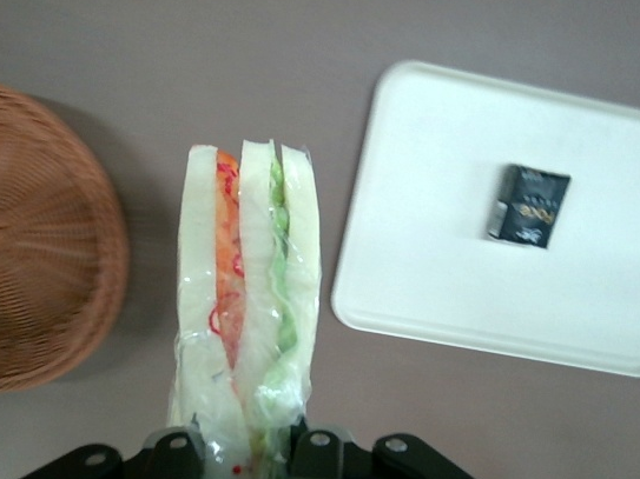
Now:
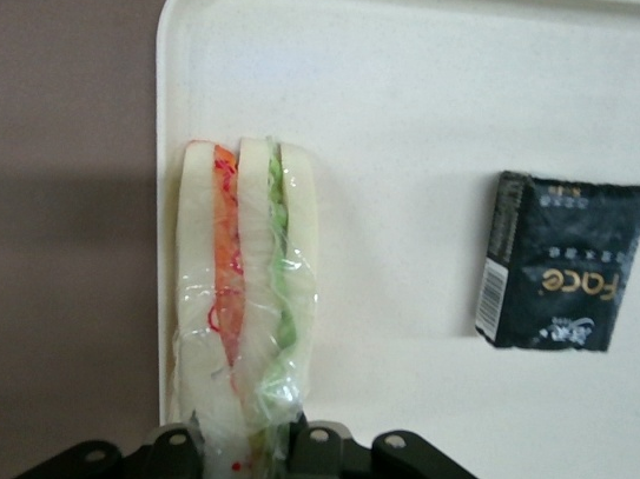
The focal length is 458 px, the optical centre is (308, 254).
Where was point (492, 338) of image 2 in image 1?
[496, 235]
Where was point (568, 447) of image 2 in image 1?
[528, 307]
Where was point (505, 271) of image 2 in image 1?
[505, 206]
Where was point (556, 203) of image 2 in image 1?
[530, 178]
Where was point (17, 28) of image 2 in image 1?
[319, 80]
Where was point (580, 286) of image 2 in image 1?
[537, 215]
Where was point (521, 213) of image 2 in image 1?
[515, 181]
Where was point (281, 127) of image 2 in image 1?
[417, 133]
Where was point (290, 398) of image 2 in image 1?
moved
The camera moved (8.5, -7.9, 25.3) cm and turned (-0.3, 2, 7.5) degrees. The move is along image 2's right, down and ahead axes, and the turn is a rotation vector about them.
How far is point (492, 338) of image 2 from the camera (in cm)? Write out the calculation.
Match in image 1: (496, 235)
Lens distortion: small
Without the rotation = (496, 235) rotated by (0.3, -2, -7.5) degrees = (474, 210)
Parallax in y = 210 - 338 = -128 px
Pixels from centre = 210 - 254 = -44 px
Depth = (focal length * move down - pixels from centre * move ahead) / parallax = (458 * (-7.9) - (-44) * 25.3) / (-128) = (-3618.2 - (-1113.2)) / (-128) = -2505 / (-128) = 19.6 cm
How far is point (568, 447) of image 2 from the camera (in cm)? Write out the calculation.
Match in image 1: (528, 307)
Lens distortion: small
Without the rotation = (528, 307) rotated by (0.3, -2, -7.5) degrees = (513, 276)
Parallax in y = 276 - 447 = -171 px
Pixels from centre = 276 - 254 = 22 px
Depth = (focal length * move down - pixels from centre * move ahead) / parallax = (458 * (-7.9) - 22 * 25.3) / (-171) = (-3618.2 - 556.6) / (-171) = -4174.8 / (-171) = 24.4 cm
